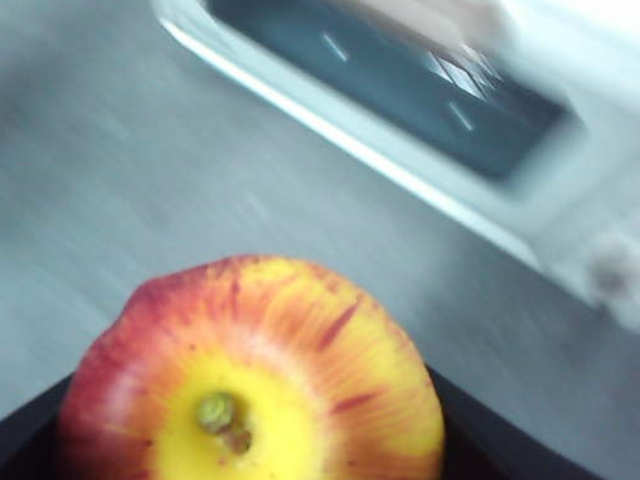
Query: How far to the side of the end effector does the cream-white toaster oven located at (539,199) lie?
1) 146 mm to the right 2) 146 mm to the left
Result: 1)
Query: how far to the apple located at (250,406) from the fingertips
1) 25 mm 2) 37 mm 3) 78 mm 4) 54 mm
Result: 2)
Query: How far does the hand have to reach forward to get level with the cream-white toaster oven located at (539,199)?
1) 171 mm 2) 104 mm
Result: 1)
